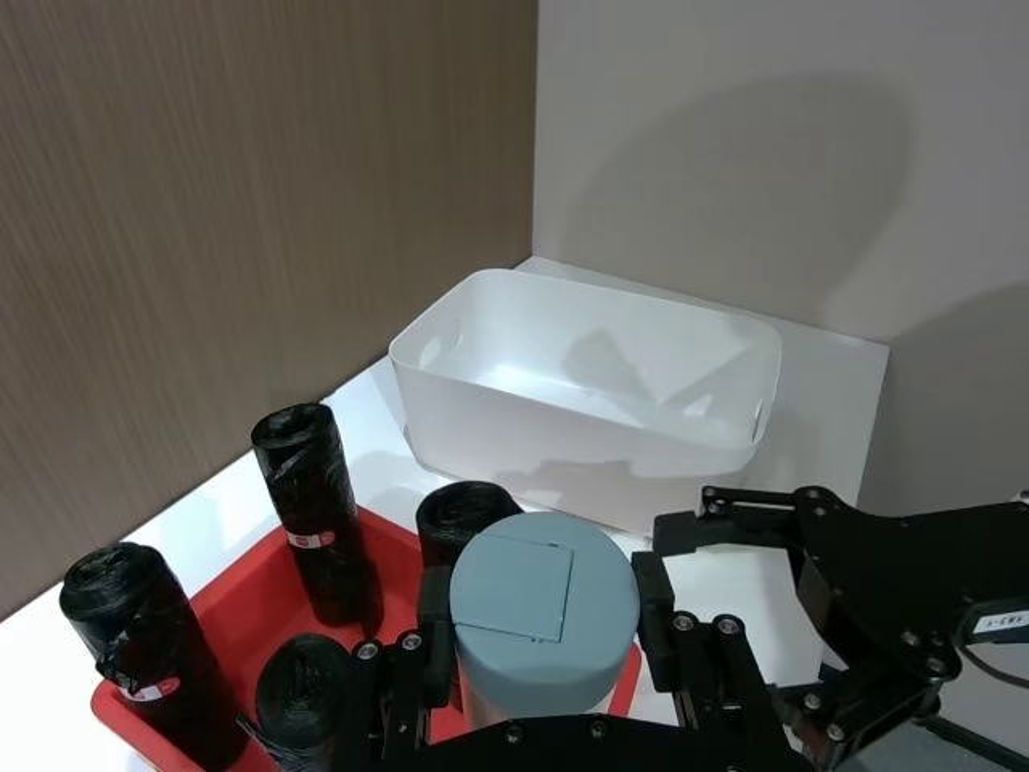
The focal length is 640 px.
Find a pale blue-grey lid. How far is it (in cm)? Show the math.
Location: (537, 599)
Edges: (454, 626), (639, 603)
Apparent size = √((639 - 454)² + (626 - 603)²) = 186 px
Real size ≈ 4.9 cm
Depth = focal length × real size / apparent size = 640 × 4.9 / 186 = 16.9 cm
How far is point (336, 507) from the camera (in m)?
0.38
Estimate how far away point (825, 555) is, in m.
0.23
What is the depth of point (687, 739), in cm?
13.2
